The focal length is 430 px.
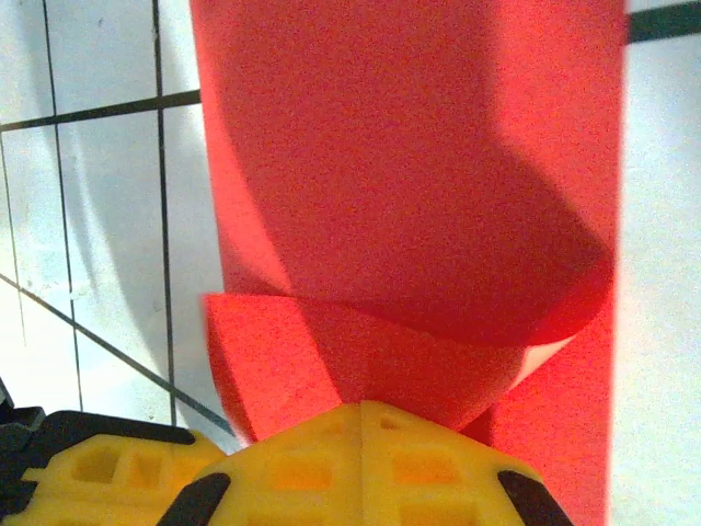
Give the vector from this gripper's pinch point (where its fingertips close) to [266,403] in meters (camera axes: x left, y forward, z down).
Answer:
(0.025, 0.027, 0.004)

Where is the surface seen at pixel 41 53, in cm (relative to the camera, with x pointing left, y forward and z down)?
(14.5, 20.1, -10.0)

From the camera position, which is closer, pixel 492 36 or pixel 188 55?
pixel 492 36

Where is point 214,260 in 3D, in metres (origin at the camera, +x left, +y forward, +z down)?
(0.041, 0.130, -0.002)

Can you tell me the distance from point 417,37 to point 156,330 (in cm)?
13.6

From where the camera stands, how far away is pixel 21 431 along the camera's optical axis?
11.0 centimetres

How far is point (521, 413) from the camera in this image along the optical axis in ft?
0.238

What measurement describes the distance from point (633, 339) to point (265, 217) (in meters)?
0.079

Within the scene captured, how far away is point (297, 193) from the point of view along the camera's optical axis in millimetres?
97

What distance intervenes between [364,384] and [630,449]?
47mm

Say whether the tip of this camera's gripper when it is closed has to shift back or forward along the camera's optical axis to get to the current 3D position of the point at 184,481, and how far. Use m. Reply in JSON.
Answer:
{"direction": "forward", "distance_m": 0.022}

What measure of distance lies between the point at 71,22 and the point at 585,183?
0.205 meters

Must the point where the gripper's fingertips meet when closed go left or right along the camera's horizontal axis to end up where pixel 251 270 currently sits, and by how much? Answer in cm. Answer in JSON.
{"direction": "left", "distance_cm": 2.8}

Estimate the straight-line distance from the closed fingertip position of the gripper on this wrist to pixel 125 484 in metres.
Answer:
0.062

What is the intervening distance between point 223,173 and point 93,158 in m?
0.097

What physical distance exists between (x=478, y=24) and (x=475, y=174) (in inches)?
0.94

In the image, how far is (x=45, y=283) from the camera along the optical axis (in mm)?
244

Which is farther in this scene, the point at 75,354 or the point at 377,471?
the point at 75,354

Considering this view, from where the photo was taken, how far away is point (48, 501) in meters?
0.097

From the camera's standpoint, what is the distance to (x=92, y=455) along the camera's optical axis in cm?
11.1

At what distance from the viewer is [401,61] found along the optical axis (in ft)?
0.256

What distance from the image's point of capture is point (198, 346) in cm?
14.2

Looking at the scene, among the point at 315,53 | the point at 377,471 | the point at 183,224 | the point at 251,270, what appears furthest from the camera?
the point at 183,224

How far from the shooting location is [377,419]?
0.081 meters

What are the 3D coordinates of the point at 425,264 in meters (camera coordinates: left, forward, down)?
(-0.014, 0.079, -0.001)

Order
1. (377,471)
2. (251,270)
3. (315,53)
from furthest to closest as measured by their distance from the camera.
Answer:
(251,270)
(315,53)
(377,471)
